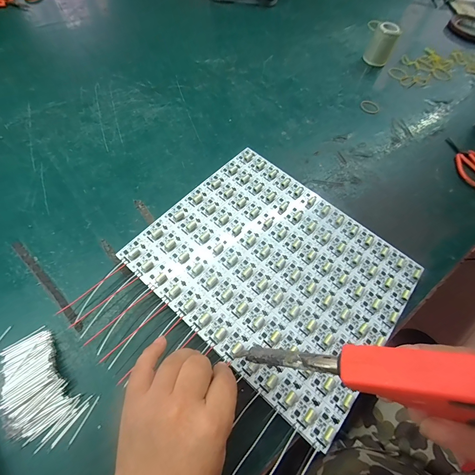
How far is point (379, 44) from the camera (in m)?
0.549
